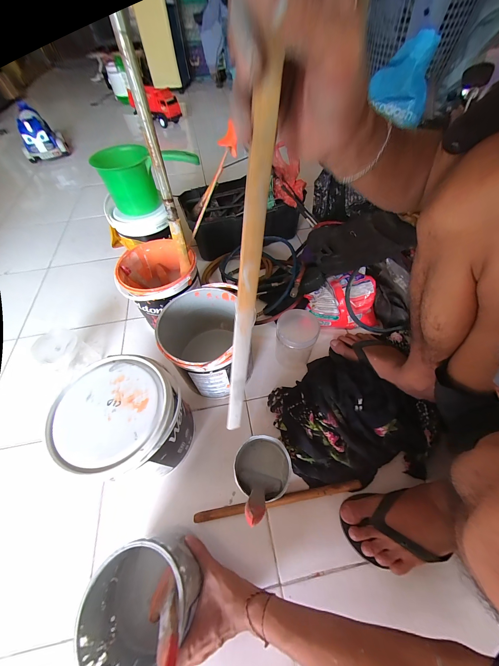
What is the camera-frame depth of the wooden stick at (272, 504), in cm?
43.0
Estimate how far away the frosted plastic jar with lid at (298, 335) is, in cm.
53.5
